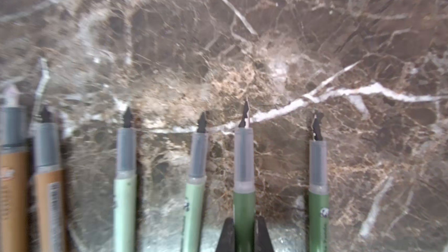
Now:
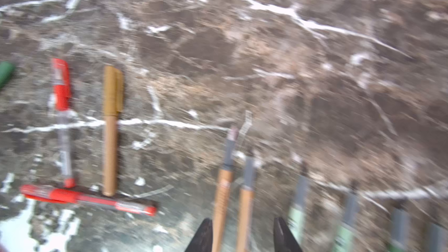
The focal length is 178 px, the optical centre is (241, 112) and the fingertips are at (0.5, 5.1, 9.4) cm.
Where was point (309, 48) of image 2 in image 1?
out of view
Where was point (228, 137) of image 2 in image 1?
[7, 106]
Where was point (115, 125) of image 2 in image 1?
out of view
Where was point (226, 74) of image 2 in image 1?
[2, 13]
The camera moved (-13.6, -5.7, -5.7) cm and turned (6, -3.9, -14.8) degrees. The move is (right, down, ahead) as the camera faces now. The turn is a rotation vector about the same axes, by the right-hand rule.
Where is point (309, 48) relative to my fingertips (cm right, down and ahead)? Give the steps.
Match in image 1: out of view, so can't triangulate
Depth ≈ 21.6 cm
Right of the camera ≈ 8.3 cm
Down from the camera ≈ -7.2 cm
Offset = (right, down, depth) - fingertips = (8.3, -7.2, 21.6) - (0.5, 5.1, 9.4) = (7.8, -12.3, 12.2) cm
If I closed now, would that point be between the fingertips? no
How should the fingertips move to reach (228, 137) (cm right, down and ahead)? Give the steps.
Match in image 1: (7, 106)
Lens distortion: small
Corrected for the turn = (7, 106) rotated by (-6, 3.9, 14.8) degrees = (46, 71)
Disparity in x = 46 - 228 = -182 px
Pixels from centre = 46 - 241 = -195 px
Depth = (focal length · move right - pixels from centre · move ahead) / disparity = (178 · (-13.6) - (-195) · (-5.7)) / (-182) = (-2420.8 - 1111.5) / (-182) = -3532.3 / (-182) = 19.4 cm
Right of the camera = (x - centre x) · depth / focal length = (228 - 241) · 19.4 / 178 = -1.4 cm
Down from the camera = (y - centre y) · depth / focal length = (137 - 112) · 19.4 / 178 = 2.7 cm
Offset = (right, down, depth) - fingertips = (-1.4, 2.7, 19.4) - (0.5, 5.1, 9.4) = (-1.9, -2.4, 10.0) cm
If I closed now, would that point be between the fingertips? no
